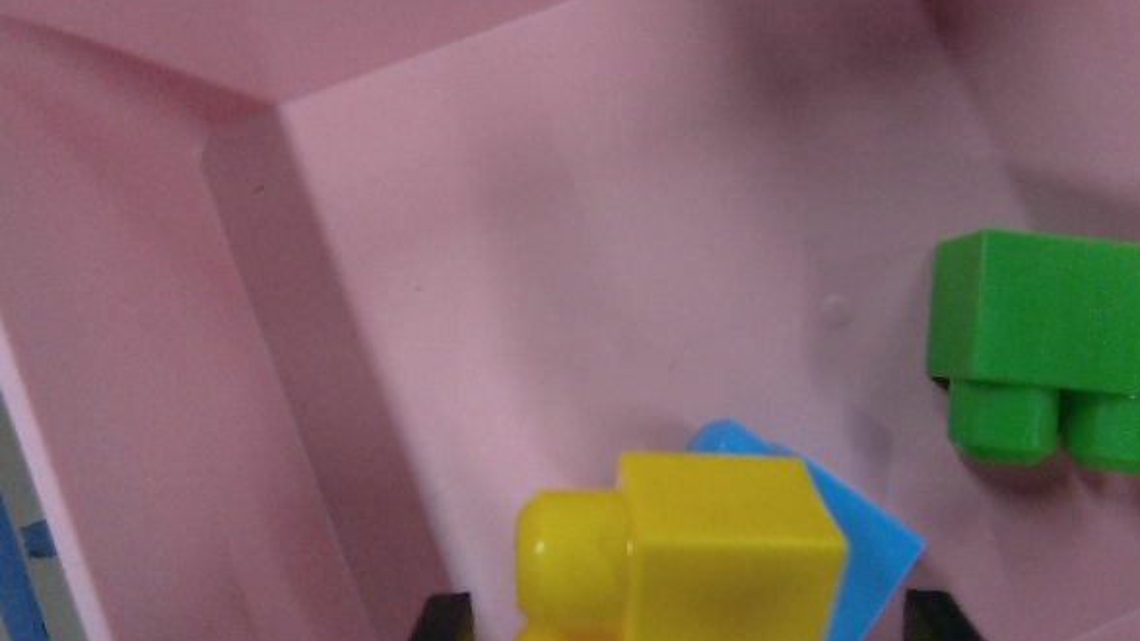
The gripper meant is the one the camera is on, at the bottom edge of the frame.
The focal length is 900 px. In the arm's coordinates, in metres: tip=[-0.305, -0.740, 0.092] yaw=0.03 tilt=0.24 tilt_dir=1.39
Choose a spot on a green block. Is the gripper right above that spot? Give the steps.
Green block: at (1080, 338)
Spot straight below the gripper: (696, 618)
Error right in the picture ≈ 0.105 m
Error up in the picture ≈ 0.052 m
Picture right, in the arm's axes = (cos(yaw), sin(yaw)) = (cos(0.03), sin(0.03)) = (1.000, 0.030)
Picture up, in the arm's axes = (-sin(yaw), cos(yaw)) = (-0.030, 1.000)
Move = error right * picture right + error up * picture up = 0.105 * (1.000, 0.030) + 0.052 * (-0.030, 1.000) = (0.103, 0.055) m
Target = tip + move = (-0.305, -0.740) + (0.103, 0.055) = (-0.202, -0.685) m
Length of the move = sqrt(0.103^2 + 0.055^2) = 0.117 m
Lined up (within 0.02 m)? 0.117 >= 0.02, so no
